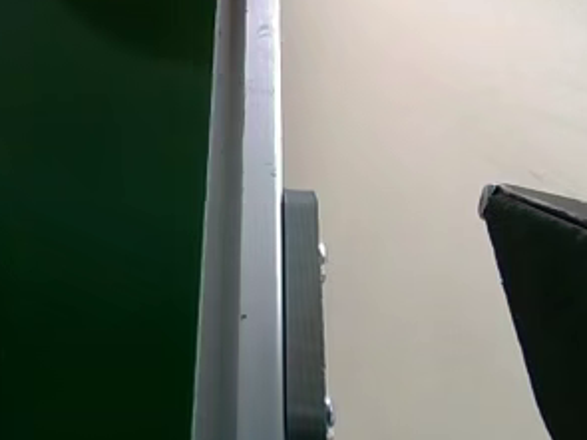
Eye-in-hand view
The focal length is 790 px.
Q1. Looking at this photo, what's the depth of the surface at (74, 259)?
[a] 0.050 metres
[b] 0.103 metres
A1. [b]

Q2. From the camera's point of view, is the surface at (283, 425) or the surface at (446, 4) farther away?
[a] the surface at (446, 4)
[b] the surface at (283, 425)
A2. [a]

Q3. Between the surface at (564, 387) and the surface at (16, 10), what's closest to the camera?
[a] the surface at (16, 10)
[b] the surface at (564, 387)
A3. [b]

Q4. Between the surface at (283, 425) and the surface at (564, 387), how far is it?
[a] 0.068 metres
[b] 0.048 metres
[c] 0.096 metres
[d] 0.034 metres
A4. [d]

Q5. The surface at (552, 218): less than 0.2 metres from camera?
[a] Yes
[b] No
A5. [a]

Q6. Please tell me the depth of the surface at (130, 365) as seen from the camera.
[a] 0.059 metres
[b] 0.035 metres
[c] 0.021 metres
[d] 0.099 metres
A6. [d]

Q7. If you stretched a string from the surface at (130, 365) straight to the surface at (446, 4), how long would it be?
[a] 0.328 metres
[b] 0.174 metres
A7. [b]

